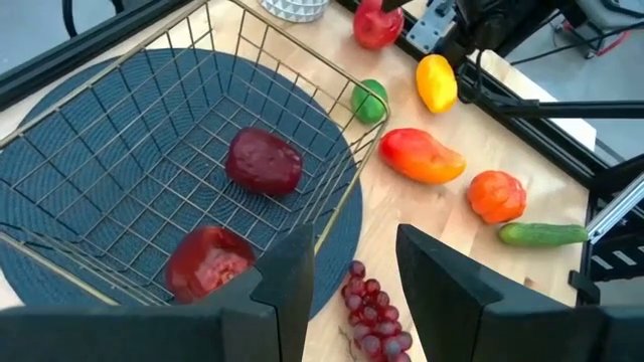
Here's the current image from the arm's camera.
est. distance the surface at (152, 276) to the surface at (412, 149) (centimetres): 33.4
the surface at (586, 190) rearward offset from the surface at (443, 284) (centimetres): 52.1
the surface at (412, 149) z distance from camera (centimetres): 43.1
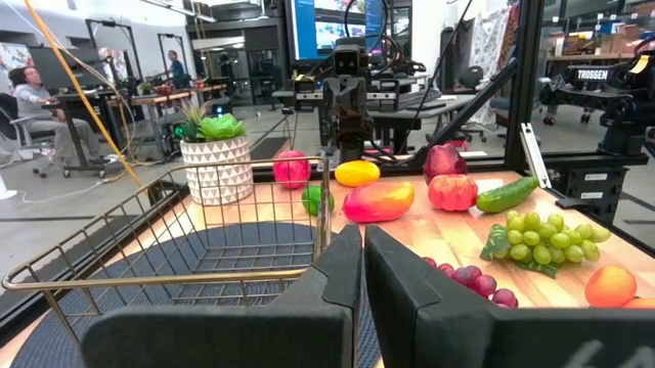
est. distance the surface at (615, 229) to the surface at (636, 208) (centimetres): 249.8
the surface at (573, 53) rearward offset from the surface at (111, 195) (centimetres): 123.7
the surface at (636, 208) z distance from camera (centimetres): 227.7
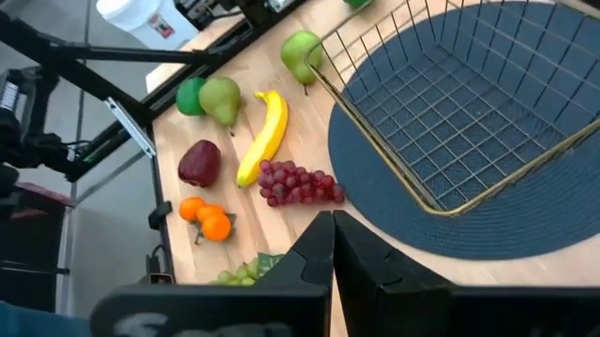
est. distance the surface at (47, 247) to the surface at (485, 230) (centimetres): 256.6
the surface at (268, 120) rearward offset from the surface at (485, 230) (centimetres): 17.9
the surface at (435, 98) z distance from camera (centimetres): 42.8
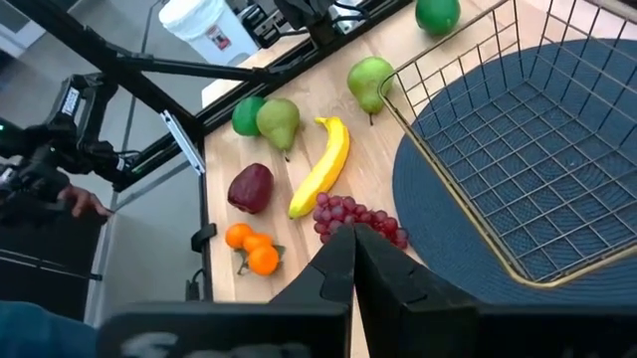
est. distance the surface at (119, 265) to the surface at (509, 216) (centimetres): 232.3
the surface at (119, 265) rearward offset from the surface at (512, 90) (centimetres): 161.9
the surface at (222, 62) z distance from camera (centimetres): 235.2
